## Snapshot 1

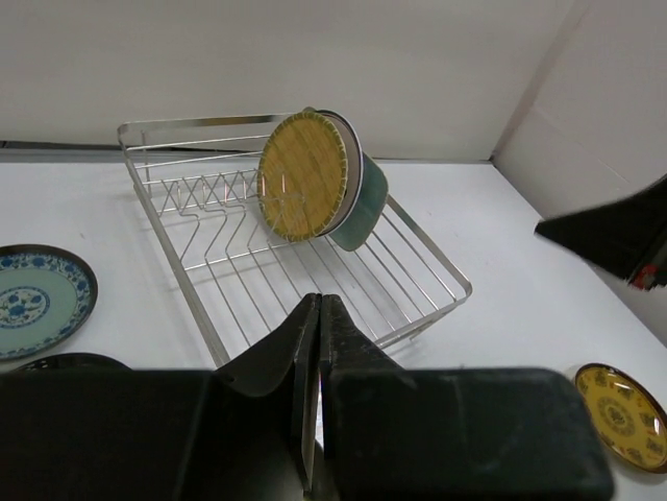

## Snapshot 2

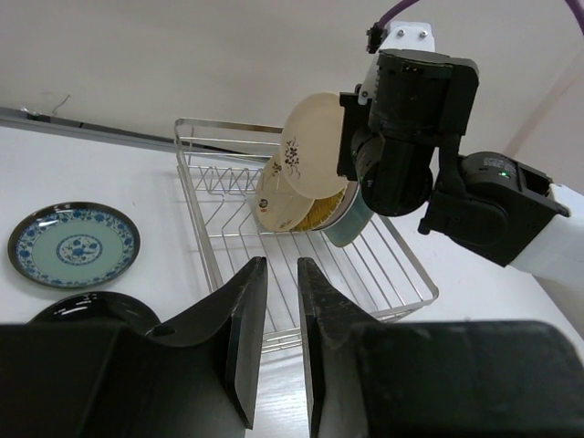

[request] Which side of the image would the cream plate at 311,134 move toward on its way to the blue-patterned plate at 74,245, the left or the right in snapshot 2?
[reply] Left
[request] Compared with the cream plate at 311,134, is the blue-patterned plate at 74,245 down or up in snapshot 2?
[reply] Down
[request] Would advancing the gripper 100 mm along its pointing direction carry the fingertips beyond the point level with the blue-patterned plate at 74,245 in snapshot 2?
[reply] No
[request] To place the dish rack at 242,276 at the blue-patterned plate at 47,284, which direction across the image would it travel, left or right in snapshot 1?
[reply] Left
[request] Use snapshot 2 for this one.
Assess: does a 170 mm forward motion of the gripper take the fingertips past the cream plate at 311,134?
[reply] No
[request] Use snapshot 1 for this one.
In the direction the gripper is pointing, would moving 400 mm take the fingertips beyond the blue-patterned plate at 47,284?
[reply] Yes
